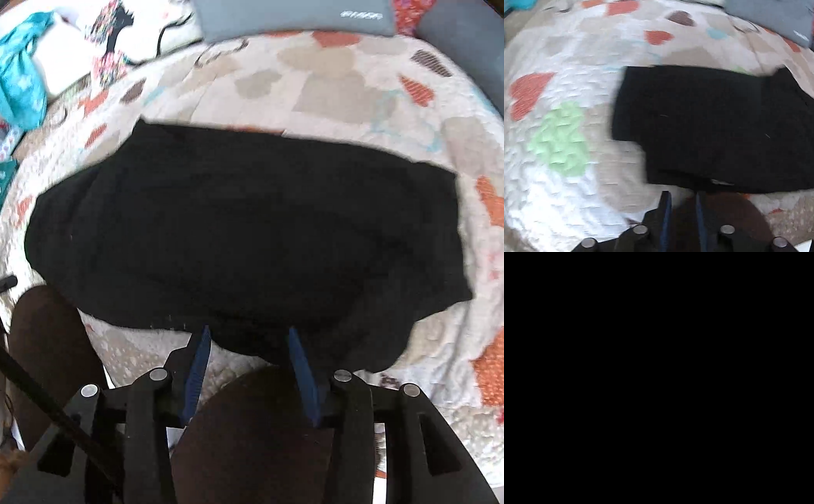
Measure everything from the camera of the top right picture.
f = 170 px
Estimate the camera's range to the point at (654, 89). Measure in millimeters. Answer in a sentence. From the lens, the point at (654, 89) is about 215 mm away.
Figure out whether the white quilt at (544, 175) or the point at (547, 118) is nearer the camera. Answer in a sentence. Of the point at (547, 118) and the white quilt at (544, 175), the camera is closer to the white quilt at (544, 175).
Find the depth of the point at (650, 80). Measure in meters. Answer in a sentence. The point at (650, 80) sits 0.221 m from the camera.
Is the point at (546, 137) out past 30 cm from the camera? No
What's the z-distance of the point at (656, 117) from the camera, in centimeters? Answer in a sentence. The estimated depth of the point at (656, 117) from the camera is 19.8 cm.
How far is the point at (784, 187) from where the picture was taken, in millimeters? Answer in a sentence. In this image, the depth of the point at (784, 187) is roughly 186 mm.
